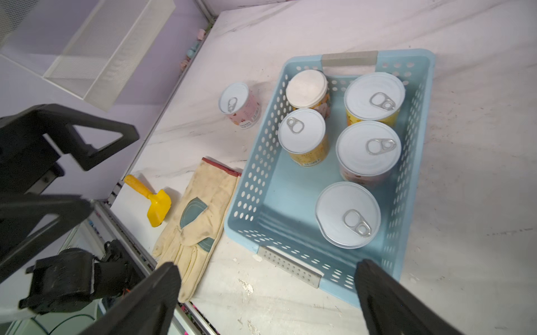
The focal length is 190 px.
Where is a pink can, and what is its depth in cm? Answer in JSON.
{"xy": [237, 102], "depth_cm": 38.5}
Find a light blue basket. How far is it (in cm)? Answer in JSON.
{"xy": [271, 218], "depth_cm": 33.3}
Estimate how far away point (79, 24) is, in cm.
45.8
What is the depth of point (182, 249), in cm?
37.8
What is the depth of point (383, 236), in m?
0.258
